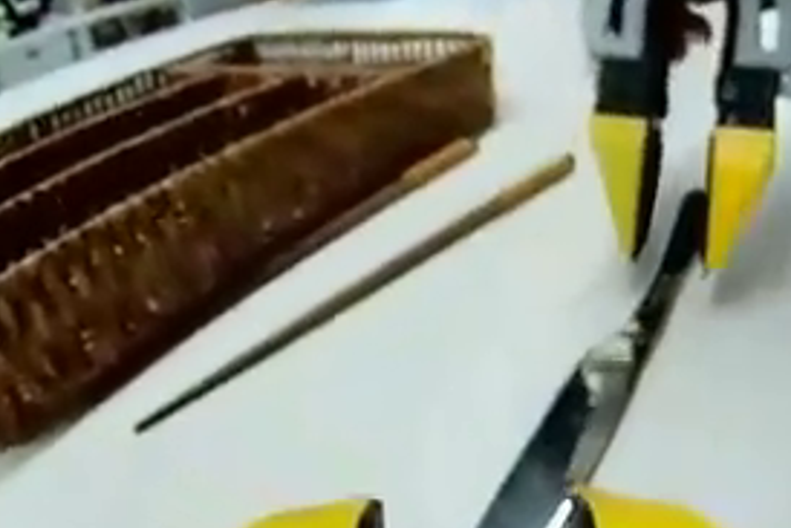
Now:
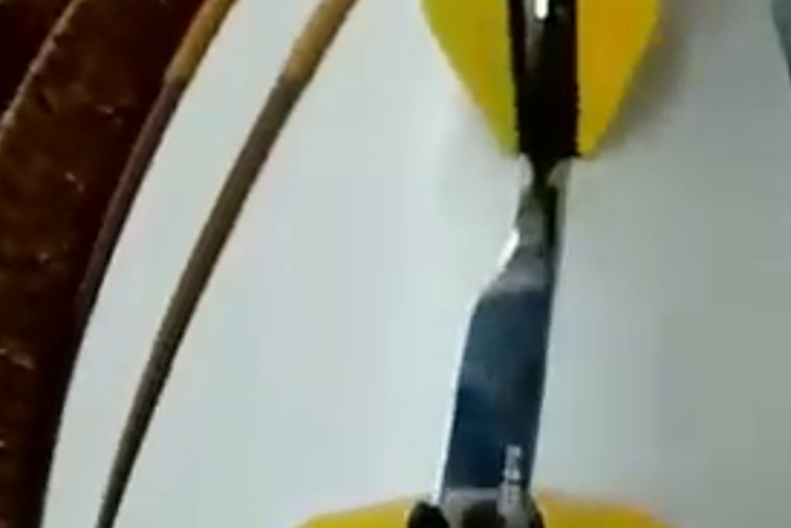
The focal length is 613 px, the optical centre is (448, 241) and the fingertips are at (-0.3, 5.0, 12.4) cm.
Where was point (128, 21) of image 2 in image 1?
[383, 129]
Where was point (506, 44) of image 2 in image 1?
[640, 156]
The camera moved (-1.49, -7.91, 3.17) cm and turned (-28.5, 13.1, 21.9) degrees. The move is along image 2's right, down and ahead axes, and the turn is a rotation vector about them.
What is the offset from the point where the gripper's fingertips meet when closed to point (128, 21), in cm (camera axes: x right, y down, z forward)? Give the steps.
Same point in image 1: (383, 129)
Lens distortion: too large to triangulate
Depth ≈ 18.3 cm
Right of the camera ≈ -11.2 cm
Down from the camera ≈ -7.7 cm
From the fingertips = (right, down, depth) − fingertips = (-11.2, -7.7, 18.3) − (-0.3, 5.0, 12.4) = (-10.9, -12.7, 5.9) cm
Between the fingers? no
